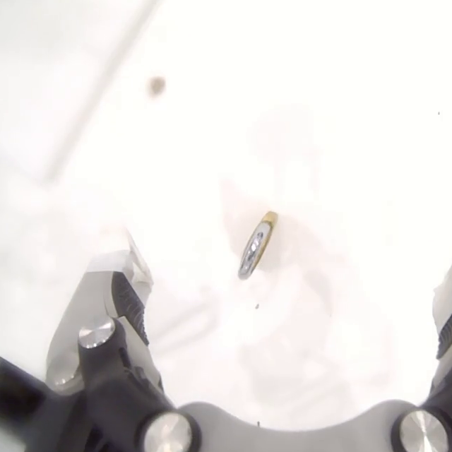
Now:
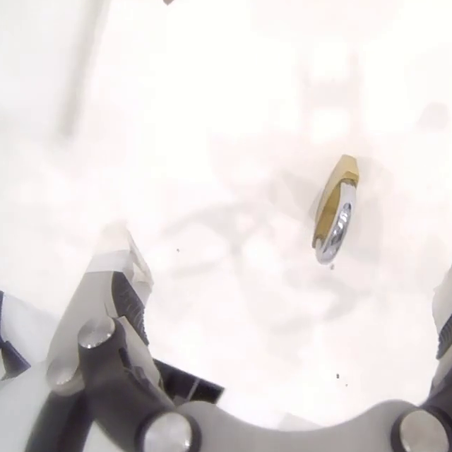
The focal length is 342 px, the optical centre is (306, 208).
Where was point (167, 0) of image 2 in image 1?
[152, 95]
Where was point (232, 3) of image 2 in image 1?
[197, 101]
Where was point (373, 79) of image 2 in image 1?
[291, 157]
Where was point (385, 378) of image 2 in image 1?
[302, 425]
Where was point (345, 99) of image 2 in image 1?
[271, 170]
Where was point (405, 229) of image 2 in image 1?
[316, 273]
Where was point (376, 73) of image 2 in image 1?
[293, 153]
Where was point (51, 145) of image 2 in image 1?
[32, 187]
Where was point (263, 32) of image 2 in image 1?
[216, 121]
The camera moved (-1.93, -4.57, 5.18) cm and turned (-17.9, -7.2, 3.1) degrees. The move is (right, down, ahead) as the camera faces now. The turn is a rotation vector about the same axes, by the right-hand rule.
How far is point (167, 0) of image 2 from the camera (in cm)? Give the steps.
Match in image 1: (152, 95)
Lens distortion: too large to triangulate
Depth by eye ~ 16.6 cm
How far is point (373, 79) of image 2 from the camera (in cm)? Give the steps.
Match in image 1: (291, 157)
Lens distortion: small
Without the rotation = (291, 157) rotated by (17.9, 7.2, -3.1) degrees = (329, 38)
Parallax in x = 329 - 373 = -44 px
Pixels from centre = 329 - 306 = 23 px
Depth = (focal length * move right - pixels from centre * move ahead) / parallax = (342 * (-1.93) - 23 * 5.18) / (-44) = (-660.06 - 119.14) / (-44) = -779.2 / (-44) = 17.7 cm
